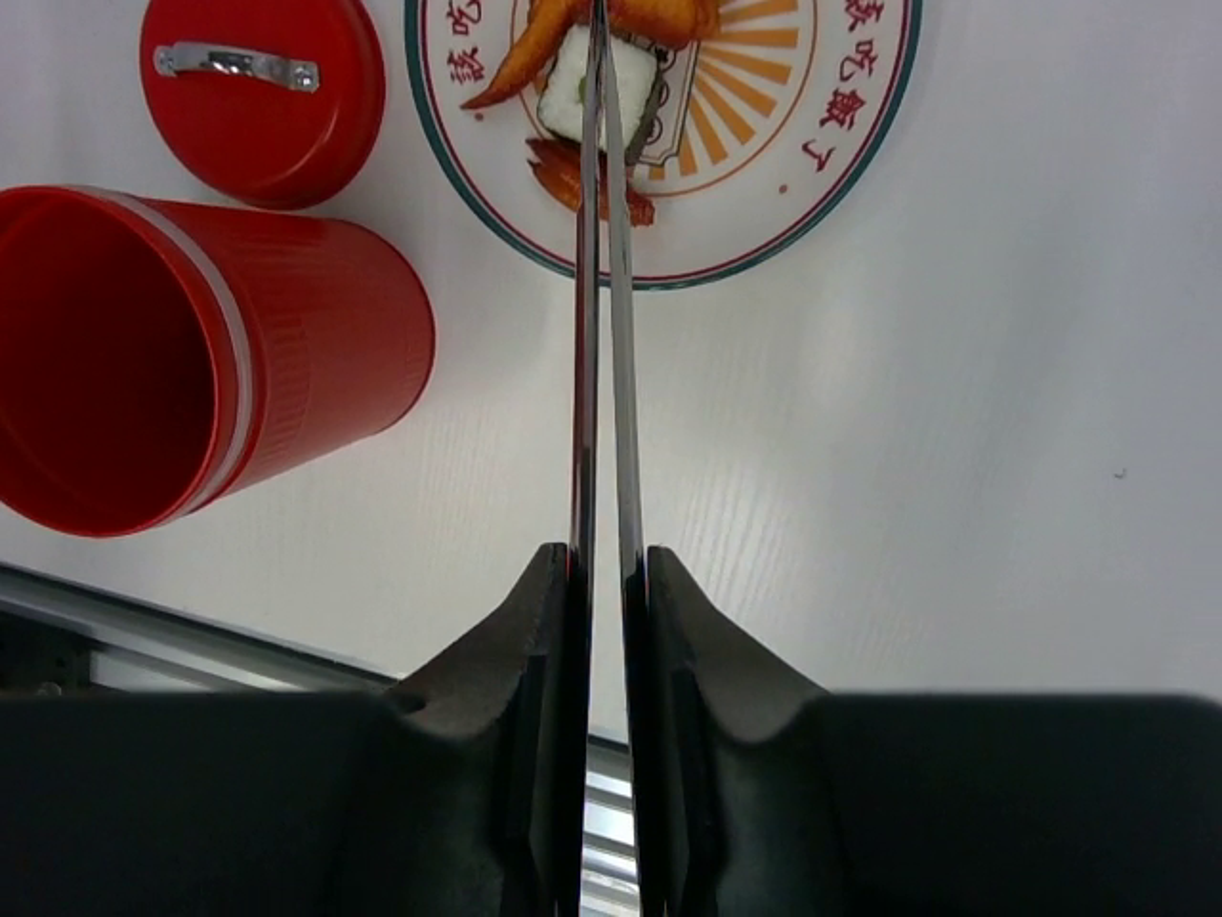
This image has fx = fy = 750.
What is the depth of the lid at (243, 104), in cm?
33.2
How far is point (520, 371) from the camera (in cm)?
35.2
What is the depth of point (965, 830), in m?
0.030
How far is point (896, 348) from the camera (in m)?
0.320
